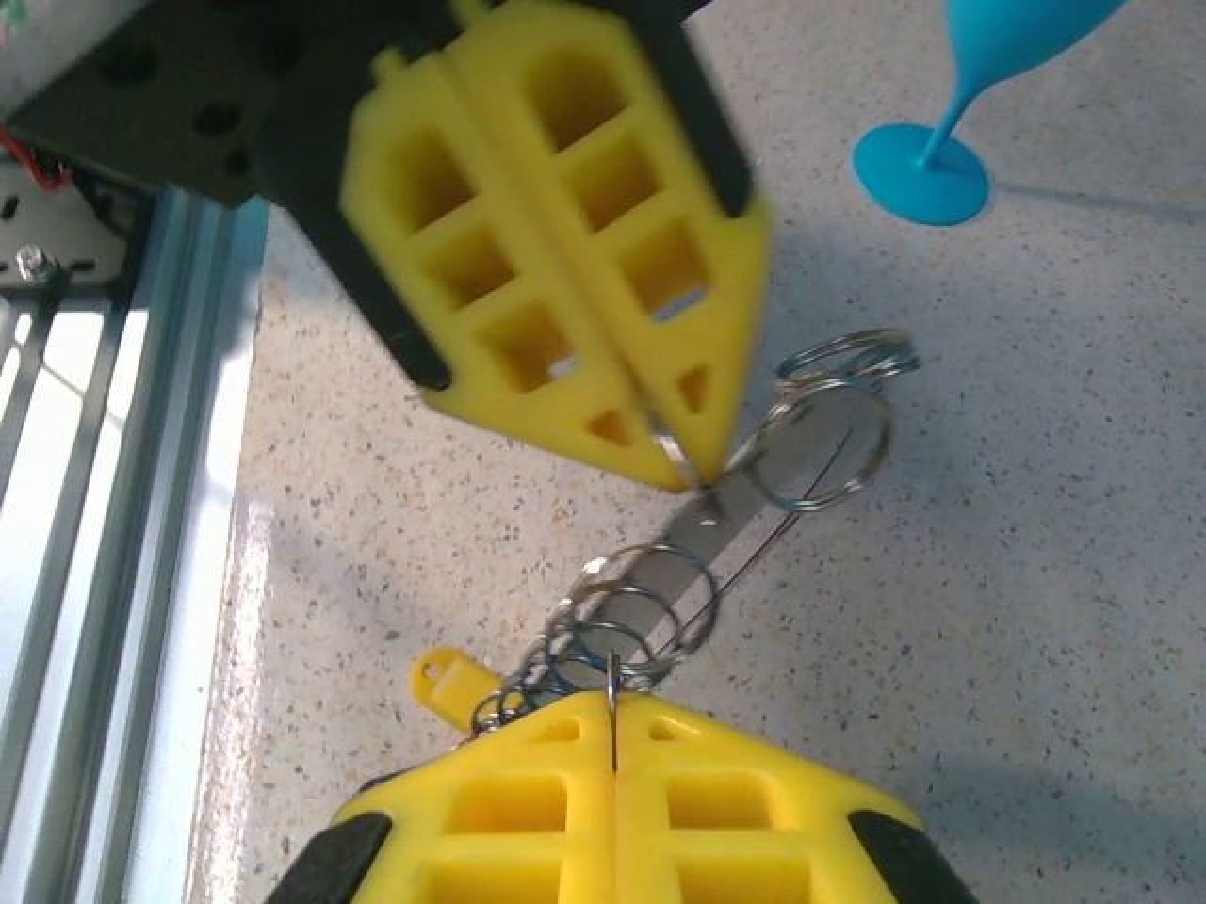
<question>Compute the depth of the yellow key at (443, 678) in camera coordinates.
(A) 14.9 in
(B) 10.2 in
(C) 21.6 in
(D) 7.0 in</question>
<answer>(B)</answer>
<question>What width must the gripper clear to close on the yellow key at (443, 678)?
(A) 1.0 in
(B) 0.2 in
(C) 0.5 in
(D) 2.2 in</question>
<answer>(A)</answer>
